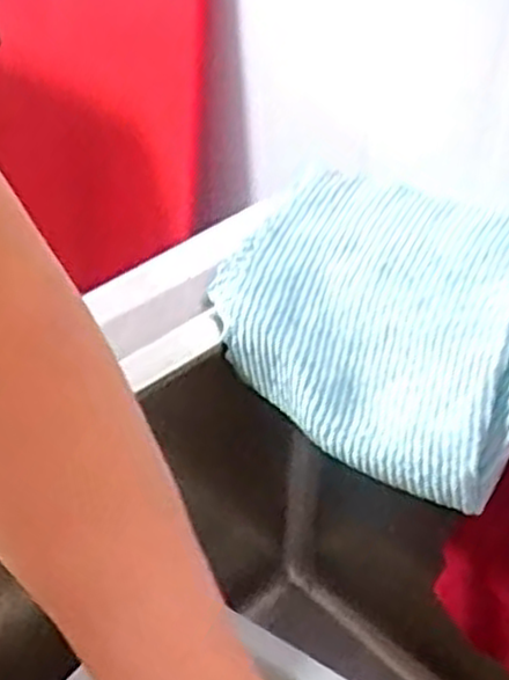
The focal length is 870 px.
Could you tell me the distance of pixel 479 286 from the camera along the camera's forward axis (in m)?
0.419

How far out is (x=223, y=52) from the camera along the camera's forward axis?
2.670 feet

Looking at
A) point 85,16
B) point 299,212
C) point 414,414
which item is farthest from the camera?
point 85,16

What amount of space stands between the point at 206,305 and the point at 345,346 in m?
0.073

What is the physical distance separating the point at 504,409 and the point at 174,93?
588mm

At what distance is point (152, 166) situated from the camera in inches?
36.39

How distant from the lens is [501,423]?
0.374 m

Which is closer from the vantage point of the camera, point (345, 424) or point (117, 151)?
point (345, 424)

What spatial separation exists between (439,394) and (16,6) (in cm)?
75.6

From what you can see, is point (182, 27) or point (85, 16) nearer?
point (182, 27)

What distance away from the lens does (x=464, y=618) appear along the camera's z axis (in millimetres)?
454

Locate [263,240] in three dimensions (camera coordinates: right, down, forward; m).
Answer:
(0.004, -0.048, 0.464)

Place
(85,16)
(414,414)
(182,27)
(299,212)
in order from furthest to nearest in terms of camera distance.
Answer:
(85,16), (182,27), (299,212), (414,414)

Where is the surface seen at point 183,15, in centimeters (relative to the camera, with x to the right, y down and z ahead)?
(-6.3, -27.1, 82.6)

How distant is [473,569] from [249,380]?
0.484ft

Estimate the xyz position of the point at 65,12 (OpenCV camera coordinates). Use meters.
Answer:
(-0.189, -0.314, 0.938)

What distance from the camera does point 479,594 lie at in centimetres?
43.5

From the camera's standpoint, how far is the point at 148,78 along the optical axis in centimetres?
89.1

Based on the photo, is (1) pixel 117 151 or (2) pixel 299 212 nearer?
(2) pixel 299 212

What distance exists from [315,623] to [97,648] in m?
0.342

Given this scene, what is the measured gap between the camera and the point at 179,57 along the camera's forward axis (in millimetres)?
851

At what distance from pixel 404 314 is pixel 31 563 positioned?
22.4 centimetres

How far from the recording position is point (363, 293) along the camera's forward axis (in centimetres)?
44.4
